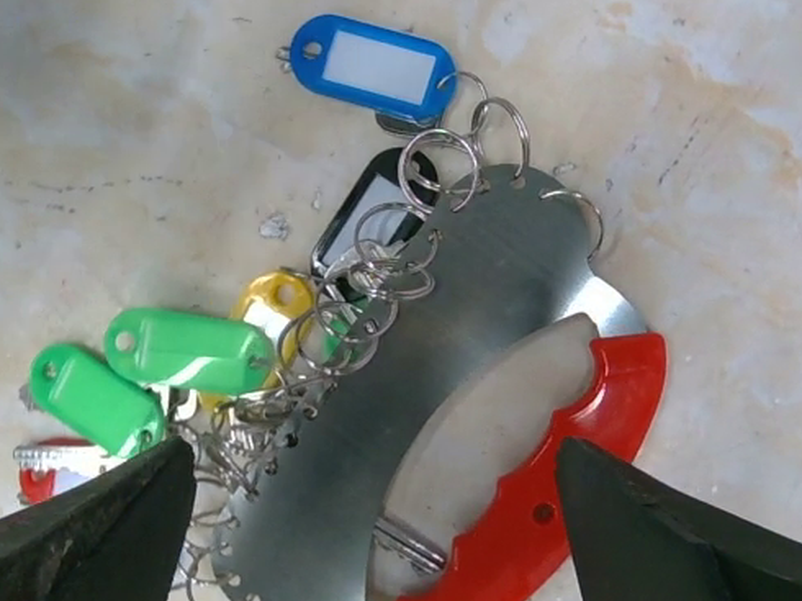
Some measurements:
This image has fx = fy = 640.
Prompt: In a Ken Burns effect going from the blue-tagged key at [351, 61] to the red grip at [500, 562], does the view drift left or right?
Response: right

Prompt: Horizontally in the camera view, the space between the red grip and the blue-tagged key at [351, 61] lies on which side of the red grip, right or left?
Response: left

